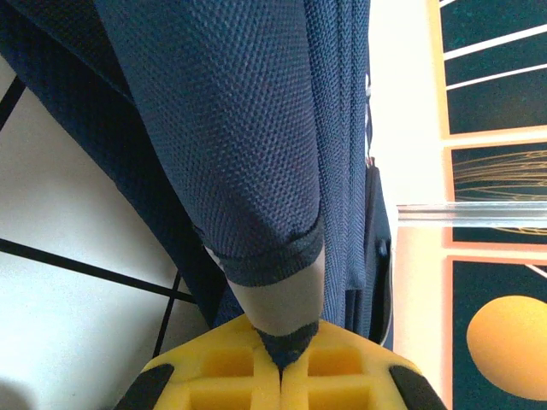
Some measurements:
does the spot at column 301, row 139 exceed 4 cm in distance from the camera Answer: Yep.
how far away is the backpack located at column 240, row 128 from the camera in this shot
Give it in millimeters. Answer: 50 mm.
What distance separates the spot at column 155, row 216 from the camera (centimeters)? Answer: 13.5 cm.
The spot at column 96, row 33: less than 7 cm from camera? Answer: Nope.
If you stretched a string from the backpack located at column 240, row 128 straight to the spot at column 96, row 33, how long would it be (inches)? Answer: 2.9 in.
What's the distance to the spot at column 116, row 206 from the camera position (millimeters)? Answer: 148 mm.
